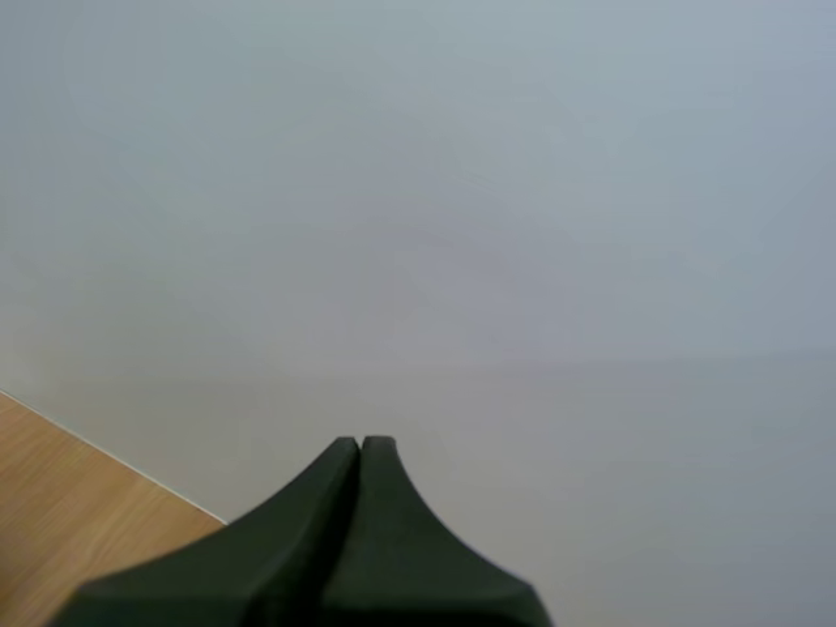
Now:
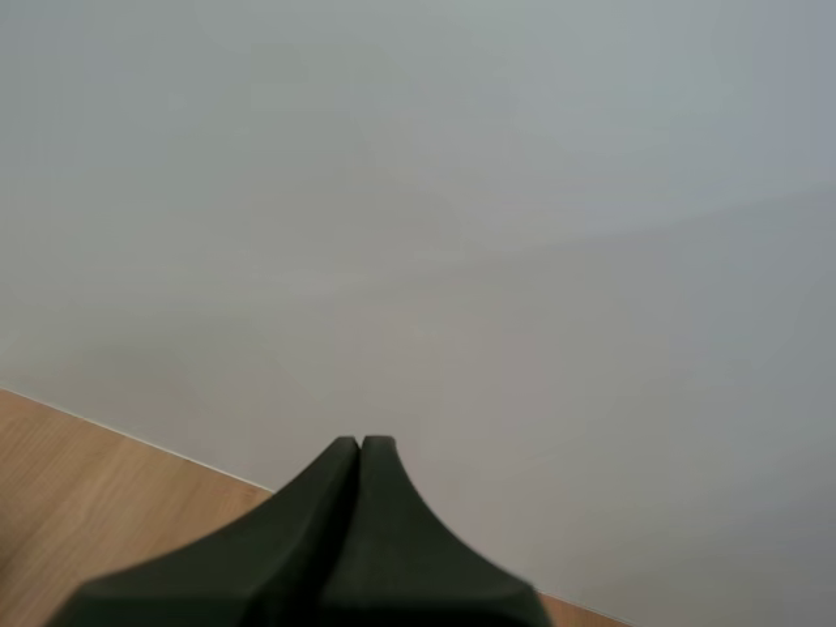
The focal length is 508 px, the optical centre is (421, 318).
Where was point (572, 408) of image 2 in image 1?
[600, 518]
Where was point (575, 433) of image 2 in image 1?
[600, 543]
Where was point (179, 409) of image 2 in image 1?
[201, 457]
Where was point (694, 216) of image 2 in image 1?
[748, 353]
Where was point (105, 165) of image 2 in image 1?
[180, 224]
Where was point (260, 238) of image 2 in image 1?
[315, 311]
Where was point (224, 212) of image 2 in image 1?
[284, 282]
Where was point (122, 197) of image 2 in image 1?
[189, 255]
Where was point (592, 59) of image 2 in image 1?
[665, 198]
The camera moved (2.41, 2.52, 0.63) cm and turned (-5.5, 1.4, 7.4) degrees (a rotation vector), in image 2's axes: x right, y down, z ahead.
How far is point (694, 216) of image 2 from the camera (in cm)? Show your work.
Same point in image 1: (748, 353)
Lens distortion: small
Without the rotation = (748, 353) rotated by (5.5, -1.4, -7.4) degrees = (730, 263)
Shift in y = 263 - 216 = 47 px
Pixels from centre = 263 - 318 = -55 px
Depth = (focal length * move down - pixels from centre * move ahead) / shift = (508 * 2.52 - (-55) * 0.63) / 47 = (1280.16 - (-34.65)) / 47 = 1314.81 / 47 = 28.0 cm
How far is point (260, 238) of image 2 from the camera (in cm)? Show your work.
Same point in image 1: (315, 311)
Lens distortion: small
Without the rotation = (315, 311) rotated by (5.5, -1.4, -7.4) degrees = (298, 277)
Shift in y = 277 - 238 = 39 px
Pixels from centre = 277 - 318 = -41 px
Depth = (focal length * move down - pixels from centre * move ahead) / shift = (508 * 2.52 - (-41) * 0.63) / 39 = (1280.16 - (-25.83)) / 39 = 1305.99 / 39 = 33.5 cm
